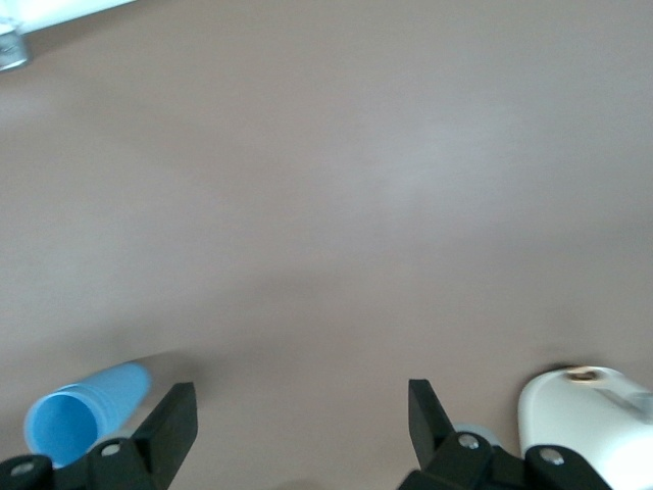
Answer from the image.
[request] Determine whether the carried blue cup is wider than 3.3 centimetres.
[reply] Yep.
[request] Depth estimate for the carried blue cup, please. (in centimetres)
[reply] 43.5 centimetres.
